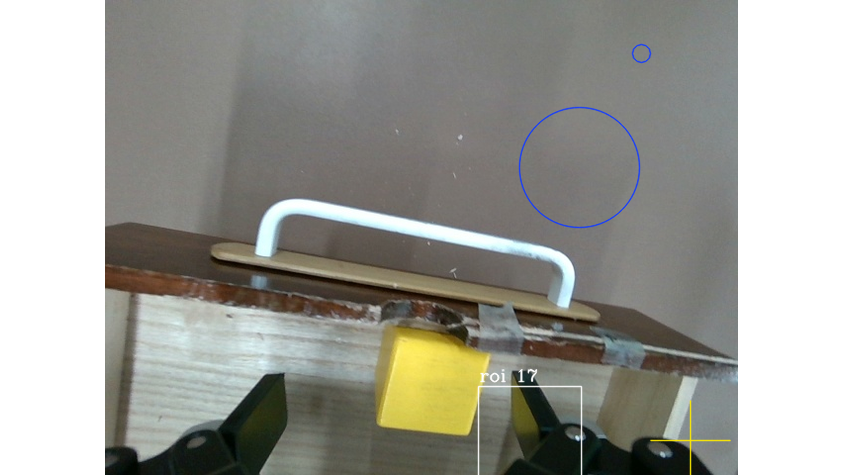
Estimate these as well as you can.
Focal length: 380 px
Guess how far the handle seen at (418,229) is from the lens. 0.190 metres
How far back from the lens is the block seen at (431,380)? 0.188 metres
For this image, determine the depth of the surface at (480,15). 0.310 metres
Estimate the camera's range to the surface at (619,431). 0.244 metres
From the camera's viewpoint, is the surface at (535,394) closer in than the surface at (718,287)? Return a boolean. True
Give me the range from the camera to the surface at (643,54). 0.336 metres
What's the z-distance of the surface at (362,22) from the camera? 0.299 metres
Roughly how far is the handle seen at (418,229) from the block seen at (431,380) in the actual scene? 0.075 metres
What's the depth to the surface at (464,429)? 0.197 metres
